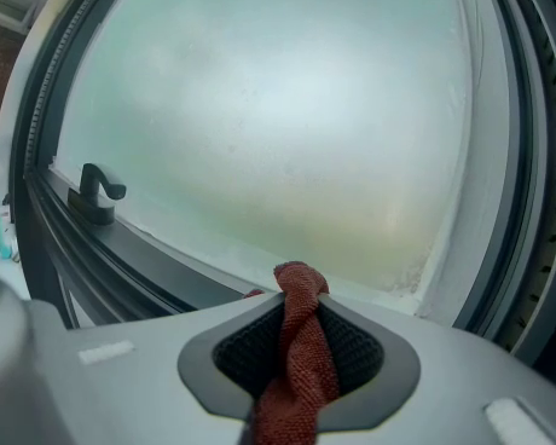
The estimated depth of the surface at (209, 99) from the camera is 148 millimeters.
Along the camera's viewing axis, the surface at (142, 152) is 180 millimeters out.
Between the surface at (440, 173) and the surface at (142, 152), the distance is 292 millimeters.
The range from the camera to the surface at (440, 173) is 103 millimeters.
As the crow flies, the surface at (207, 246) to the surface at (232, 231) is 32 millimeters.
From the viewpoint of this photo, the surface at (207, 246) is 168 millimeters away.
